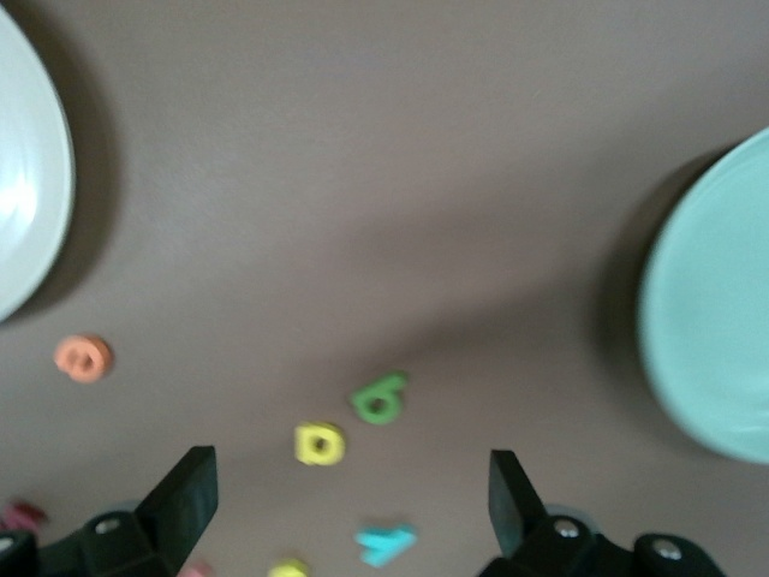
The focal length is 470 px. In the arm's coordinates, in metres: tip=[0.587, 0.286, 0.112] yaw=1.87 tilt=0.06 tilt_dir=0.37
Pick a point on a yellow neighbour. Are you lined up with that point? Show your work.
Yellow neighbour: at (319, 444)
Spot straight below the gripper: (366, 357)
Gap right in the image ~ -0.031 m
Gap up in the image ~ -0.056 m
Image right, in the arm's axes = (cos(yaw), sin(yaw)) = (cos(1.87), sin(1.87)) = (-0.295, 0.956)
Image up, in the arm's axes = (-sin(yaw), cos(yaw)) = (-0.956, -0.295)
Move = gap right * image right + gap up * image up = -0.031 * (-0.295, 0.956) + (-0.056) * (-0.956, -0.295) = (0.063, -0.013) m
Target = tip + move = (0.587, 0.286) + (0.063, -0.013) = (0.650, 0.273) m
Distance to move = sqrt(0.063**2 + (-0.013)**2) = 0.064 m
Lined up (within 0.02 m)? 0.064 >= 0.02, so no
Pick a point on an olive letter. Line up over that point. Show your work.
Olive letter: at (381, 398)
Spot straight below the gripper: (366, 357)
Gap right in the image ~ 0.008 m
Gap up in the image ~ -0.025 m
Image right, in the arm's axes = (cos(yaw), sin(yaw)) = (cos(1.87), sin(1.87)) = (-0.295, 0.956)
Image up, in the arm's axes = (-sin(yaw), cos(yaw)) = (-0.956, -0.295)
Move = gap right * image right + gap up * image up = 0.008 * (-0.295, 0.956) + (-0.025) * (-0.956, -0.295) = (0.022, 0.015) m
Target = tip + move = (0.587, 0.286) + (0.022, 0.015) = (0.609, 0.301) m
Distance to move = sqrt(0.022**2 + 0.015**2) = 0.027 m
Lined up already (within 0.02 m)? 0.027 >= 0.02, so no
